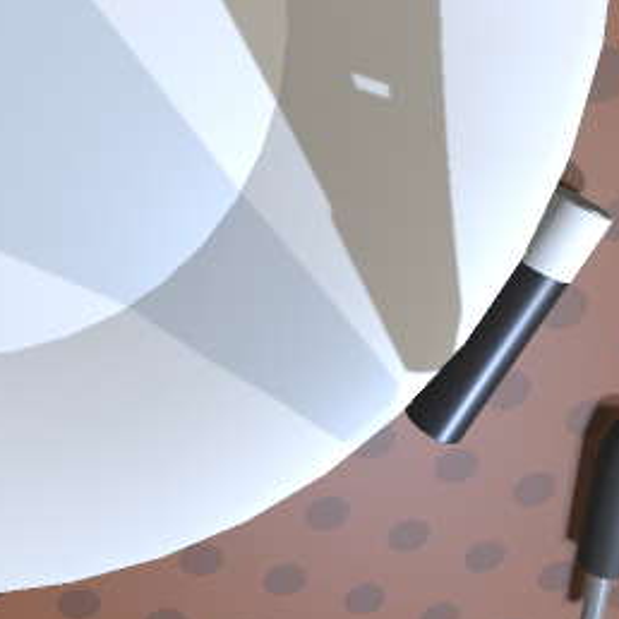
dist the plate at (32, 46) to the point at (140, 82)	1.5 centimeters.
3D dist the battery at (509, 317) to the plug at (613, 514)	5.2 centimeters.
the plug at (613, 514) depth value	16.5 centimeters.
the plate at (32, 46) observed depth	10.5 centimeters.
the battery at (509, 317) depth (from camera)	13.6 centimeters.
